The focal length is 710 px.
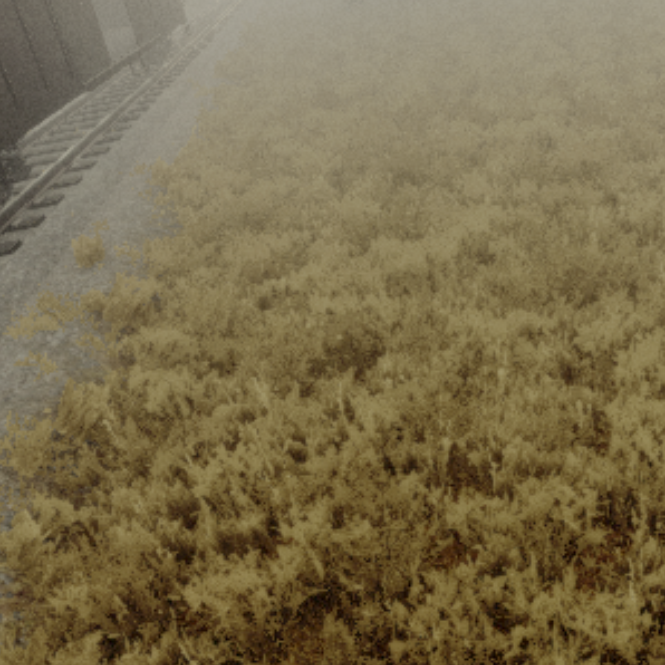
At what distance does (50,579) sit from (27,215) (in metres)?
7.90

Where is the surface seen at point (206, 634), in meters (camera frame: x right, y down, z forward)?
(-0.71, 1.72, 3.87)

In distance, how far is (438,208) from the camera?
30.6ft

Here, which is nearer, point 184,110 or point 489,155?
point 489,155

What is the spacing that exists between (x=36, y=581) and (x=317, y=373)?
306 cm

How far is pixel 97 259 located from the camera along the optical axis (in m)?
9.21

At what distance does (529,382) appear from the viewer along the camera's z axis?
213 inches

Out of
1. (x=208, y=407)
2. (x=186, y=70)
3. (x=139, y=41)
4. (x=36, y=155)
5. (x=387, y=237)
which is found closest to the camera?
(x=208, y=407)

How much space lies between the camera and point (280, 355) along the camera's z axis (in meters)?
6.32

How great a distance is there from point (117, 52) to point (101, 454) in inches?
521

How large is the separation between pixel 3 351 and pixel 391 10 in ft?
95.1

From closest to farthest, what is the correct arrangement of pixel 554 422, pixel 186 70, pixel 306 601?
pixel 306 601
pixel 554 422
pixel 186 70

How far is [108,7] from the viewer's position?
79.6 ft

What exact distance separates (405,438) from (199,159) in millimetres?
9334

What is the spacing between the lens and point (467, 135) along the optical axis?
1108 centimetres

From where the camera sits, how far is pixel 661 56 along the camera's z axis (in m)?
14.5

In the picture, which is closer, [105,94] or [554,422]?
[554,422]

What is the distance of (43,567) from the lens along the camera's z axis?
4470 mm

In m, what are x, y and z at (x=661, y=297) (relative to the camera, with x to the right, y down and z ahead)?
(2.77, -0.26, 5.92)

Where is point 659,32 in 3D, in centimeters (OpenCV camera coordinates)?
(705, -624, 1606)

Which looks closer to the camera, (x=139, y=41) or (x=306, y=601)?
(x=306, y=601)

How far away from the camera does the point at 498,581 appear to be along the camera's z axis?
12.0 feet

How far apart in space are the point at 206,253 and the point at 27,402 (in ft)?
10.4
